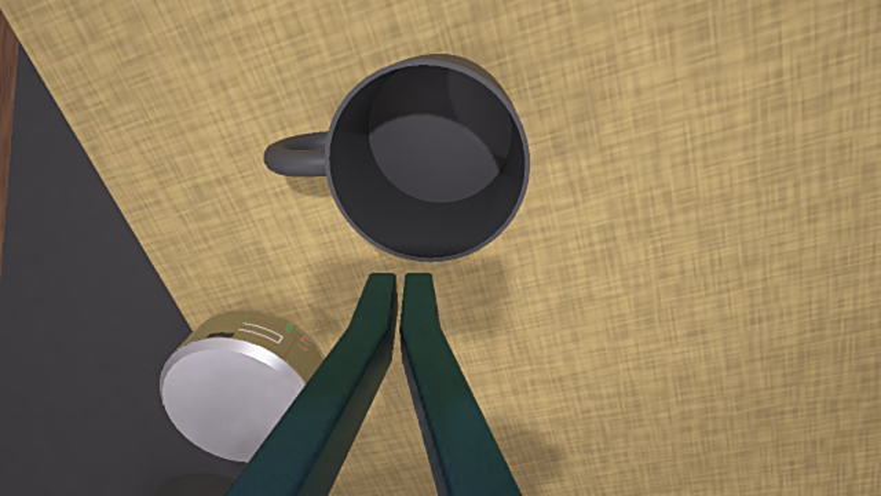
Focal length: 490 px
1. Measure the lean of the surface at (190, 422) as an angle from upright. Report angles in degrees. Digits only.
90
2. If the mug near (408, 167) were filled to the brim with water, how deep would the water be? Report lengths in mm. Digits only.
61
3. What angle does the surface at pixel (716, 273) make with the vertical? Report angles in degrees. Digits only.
90
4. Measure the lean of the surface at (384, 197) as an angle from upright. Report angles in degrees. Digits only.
1
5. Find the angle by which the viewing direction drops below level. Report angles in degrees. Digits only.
65
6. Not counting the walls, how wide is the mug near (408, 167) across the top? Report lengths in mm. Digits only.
68
